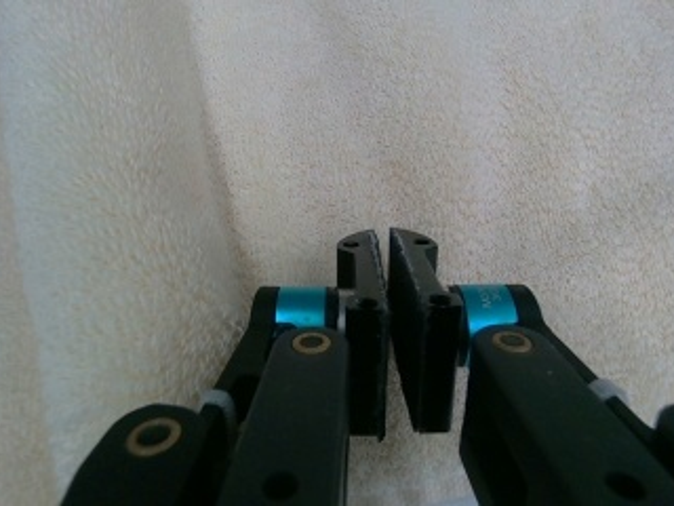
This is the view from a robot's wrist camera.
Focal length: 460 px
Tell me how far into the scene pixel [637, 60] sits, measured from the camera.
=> 16.4cm
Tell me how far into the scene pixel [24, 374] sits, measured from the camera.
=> 15.8cm
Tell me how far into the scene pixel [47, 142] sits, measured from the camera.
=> 15.9cm
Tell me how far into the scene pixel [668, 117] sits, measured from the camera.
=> 15.7cm
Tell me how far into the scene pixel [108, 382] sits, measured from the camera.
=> 12.4cm
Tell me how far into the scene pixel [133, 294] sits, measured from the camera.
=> 14.4cm
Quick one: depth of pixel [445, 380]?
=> 8.4cm
